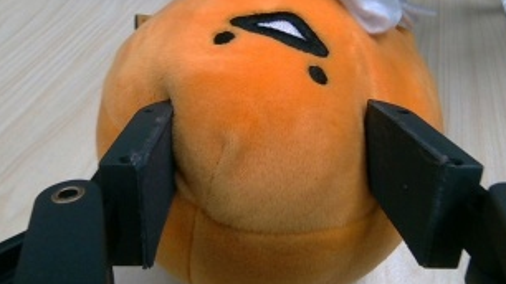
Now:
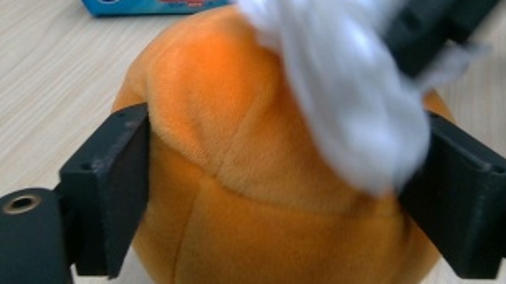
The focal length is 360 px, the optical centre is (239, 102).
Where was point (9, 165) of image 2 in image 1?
[35, 114]
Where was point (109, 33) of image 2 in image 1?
out of view
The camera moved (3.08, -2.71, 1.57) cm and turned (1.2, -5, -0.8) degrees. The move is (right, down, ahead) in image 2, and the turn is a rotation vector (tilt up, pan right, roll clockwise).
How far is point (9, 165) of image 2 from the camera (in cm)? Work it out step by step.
Same point in image 1: (35, 114)
Lens distortion: small
With the camera's turn undone = (35, 114) rotated by (-1.2, 5, 0.8) degrees = (74, 118)
Parallax in x = 74 - 9 = 65 px
Pixels from centre = 74 - 239 = -165 px
Depth = (focal length * move right - pixels from centre * move ahead) / parallax = (360 * 3.08 - (-165) * 1.57) / 65 = (1108.8 - (-259.05)) / 65 = 1367.85 / 65 = 21.0 cm
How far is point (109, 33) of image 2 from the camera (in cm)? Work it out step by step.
Same point in image 1: out of view, so can't triangulate
Depth: about 29.6 cm
